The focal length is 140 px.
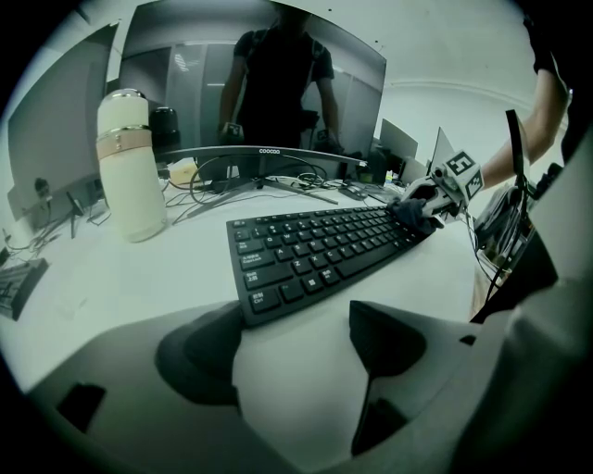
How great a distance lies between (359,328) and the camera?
0.227 feet

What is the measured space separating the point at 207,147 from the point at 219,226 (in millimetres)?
163

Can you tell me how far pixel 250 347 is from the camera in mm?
77

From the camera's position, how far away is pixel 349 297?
0.393 feet

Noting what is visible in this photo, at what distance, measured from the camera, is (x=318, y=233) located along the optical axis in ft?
0.541

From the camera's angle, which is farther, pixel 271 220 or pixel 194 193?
pixel 194 193

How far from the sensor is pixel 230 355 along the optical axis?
0.198 ft

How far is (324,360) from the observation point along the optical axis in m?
0.075

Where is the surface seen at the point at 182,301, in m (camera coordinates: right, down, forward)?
(-0.100, 0.057, 0.094)

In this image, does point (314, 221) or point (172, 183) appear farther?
point (172, 183)

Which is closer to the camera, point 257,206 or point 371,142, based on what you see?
point 257,206

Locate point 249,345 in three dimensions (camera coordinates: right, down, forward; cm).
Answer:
(-3.2, 7.4, 7.8)

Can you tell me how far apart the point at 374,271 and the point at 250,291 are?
0.134 m

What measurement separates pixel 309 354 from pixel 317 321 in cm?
2.6

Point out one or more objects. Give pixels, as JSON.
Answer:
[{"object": "white bottle", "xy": [130, 167]}]

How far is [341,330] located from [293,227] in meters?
0.118

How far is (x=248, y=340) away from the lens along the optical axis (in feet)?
0.265

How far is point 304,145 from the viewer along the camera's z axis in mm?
291
